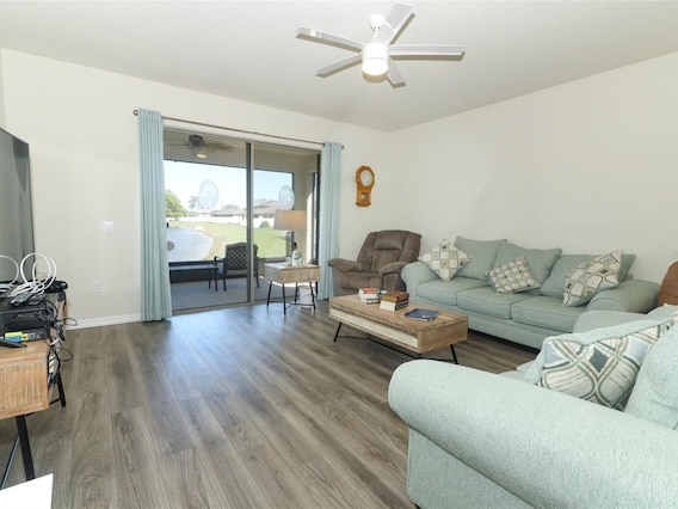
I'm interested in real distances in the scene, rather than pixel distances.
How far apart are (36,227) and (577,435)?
4.32 meters

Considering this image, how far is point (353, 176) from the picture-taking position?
5.48 metres

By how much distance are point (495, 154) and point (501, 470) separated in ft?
13.7

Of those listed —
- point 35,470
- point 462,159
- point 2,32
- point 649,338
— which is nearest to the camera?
point 649,338

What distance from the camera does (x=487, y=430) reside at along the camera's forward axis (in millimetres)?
896

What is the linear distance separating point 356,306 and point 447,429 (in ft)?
7.09

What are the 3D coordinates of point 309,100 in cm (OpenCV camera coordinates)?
(-36, -188, 427)

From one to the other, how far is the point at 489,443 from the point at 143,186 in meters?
3.92

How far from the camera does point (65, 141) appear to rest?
3384 mm

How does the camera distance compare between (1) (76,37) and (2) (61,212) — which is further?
(2) (61,212)

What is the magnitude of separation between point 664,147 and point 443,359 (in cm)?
267

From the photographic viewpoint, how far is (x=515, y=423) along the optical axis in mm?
864

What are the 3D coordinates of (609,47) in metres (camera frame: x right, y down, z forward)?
(2.22, -1.70, 2.92)

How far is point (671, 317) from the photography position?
1267mm

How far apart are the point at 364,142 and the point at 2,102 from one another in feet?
13.8

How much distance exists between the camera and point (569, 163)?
12.1ft

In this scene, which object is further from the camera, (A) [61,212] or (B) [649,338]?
(A) [61,212]

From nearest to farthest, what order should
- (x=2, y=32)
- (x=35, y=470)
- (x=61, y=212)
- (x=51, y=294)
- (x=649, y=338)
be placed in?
(x=649, y=338), (x=35, y=470), (x=51, y=294), (x=2, y=32), (x=61, y=212)

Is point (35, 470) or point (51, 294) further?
point (51, 294)

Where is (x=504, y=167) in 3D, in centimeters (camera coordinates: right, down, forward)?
(199, -104, 426)

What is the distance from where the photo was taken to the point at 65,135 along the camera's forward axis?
3381 millimetres

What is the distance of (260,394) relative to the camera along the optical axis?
233 cm

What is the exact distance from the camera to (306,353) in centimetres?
309
